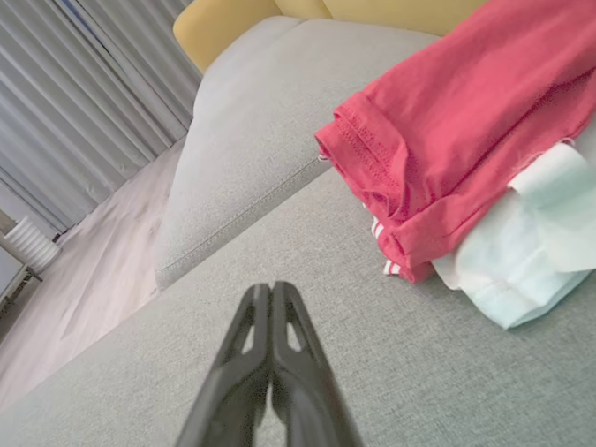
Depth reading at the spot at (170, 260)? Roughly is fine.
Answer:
62 cm.
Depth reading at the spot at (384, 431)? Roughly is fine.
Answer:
17 cm.
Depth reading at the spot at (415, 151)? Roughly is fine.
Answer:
23 cm.
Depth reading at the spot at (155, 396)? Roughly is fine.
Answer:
28 cm.
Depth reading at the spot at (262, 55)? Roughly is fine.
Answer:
139 cm.
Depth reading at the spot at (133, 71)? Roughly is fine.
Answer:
343 cm.
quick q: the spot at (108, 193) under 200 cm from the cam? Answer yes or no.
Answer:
No.
